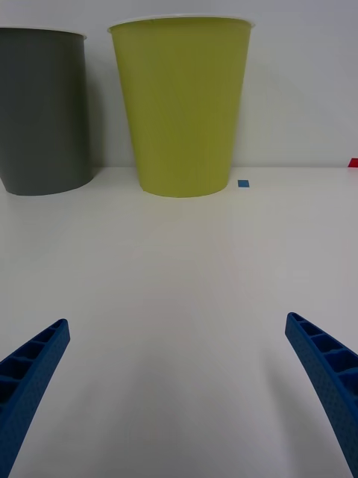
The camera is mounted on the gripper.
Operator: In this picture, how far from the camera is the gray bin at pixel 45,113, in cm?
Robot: 43.7 cm
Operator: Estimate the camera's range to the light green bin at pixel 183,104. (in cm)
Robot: 38.9 cm
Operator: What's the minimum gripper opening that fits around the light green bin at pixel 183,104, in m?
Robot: 0.170 m
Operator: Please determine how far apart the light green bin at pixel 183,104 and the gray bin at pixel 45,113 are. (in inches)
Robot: 8.4 in
